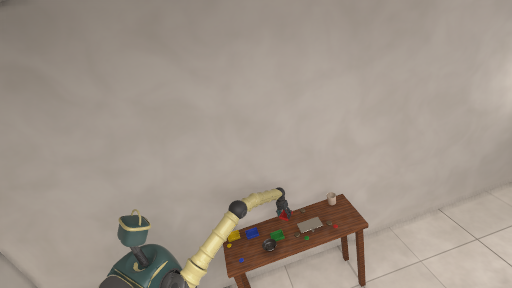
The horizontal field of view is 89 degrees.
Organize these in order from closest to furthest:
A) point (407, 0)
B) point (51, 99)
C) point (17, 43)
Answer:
point (17, 43), point (51, 99), point (407, 0)

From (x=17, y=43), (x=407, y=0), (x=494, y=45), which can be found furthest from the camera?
(x=494, y=45)

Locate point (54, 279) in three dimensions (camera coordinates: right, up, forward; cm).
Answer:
(-165.2, -111.1, 214.5)

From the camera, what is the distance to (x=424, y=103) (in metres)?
2.211

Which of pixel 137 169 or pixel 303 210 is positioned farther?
pixel 303 210

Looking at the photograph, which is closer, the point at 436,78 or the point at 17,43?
the point at 17,43

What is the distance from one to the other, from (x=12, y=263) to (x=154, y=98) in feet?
5.656

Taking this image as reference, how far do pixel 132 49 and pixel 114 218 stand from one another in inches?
50.48

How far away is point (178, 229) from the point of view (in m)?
2.207

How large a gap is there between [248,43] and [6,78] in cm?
140.4

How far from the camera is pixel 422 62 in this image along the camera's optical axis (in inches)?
80.09

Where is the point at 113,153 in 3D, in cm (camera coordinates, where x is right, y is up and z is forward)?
(-98.1, -6.5, 180.0)

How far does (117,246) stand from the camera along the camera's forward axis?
84.36 inches

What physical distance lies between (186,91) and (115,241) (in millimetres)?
1379

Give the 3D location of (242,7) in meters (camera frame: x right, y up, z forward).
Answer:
(-0.082, 0.829, 1.588)

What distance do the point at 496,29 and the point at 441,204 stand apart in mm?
1760

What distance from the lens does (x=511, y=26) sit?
207.3cm

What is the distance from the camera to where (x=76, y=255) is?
209.2cm

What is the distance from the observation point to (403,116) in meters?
2.221

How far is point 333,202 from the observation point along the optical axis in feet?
7.137

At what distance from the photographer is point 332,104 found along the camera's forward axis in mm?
2017

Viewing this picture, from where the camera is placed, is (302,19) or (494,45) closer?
(302,19)

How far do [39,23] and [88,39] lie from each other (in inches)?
9.16
